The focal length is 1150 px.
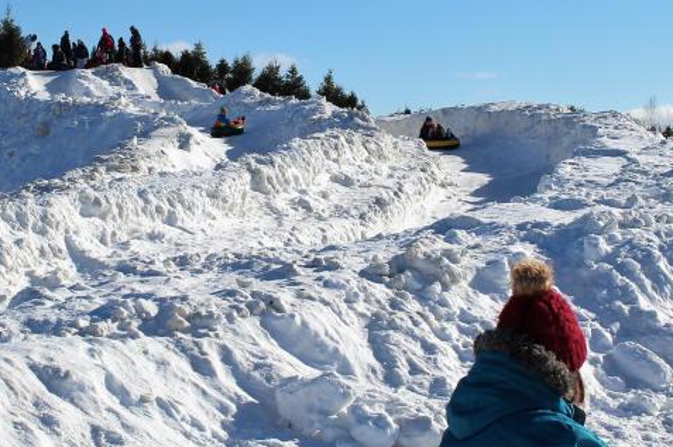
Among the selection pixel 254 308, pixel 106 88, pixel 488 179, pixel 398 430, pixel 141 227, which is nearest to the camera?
pixel 398 430

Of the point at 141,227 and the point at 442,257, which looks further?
the point at 141,227

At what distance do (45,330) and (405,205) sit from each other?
11679 millimetres

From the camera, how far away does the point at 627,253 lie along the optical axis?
12.3 m

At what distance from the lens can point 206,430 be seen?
8106mm

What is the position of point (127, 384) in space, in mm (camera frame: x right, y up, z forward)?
(-1486, -1145, 8171)

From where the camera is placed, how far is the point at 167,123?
25.1 meters

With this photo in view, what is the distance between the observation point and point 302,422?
326 inches

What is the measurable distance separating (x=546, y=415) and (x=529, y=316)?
35 centimetres

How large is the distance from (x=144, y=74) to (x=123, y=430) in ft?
96.9

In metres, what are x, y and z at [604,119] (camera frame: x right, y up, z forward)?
(6.67, 2.60, 28.56)

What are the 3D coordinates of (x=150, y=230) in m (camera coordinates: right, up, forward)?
(-2.76, -0.11, 17.10)

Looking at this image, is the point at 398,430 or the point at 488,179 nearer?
the point at 398,430

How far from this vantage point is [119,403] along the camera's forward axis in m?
8.00

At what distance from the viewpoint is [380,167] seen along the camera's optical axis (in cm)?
2282

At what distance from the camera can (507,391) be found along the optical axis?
3.16 m

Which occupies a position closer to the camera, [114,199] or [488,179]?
[114,199]

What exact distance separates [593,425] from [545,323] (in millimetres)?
6224

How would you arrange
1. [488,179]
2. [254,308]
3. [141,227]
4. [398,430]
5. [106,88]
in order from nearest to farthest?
[398,430]
[254,308]
[141,227]
[488,179]
[106,88]

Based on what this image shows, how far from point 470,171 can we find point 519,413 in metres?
23.8

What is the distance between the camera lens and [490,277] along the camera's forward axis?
11505 mm

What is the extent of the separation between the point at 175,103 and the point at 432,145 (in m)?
7.07

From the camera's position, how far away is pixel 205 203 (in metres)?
18.1
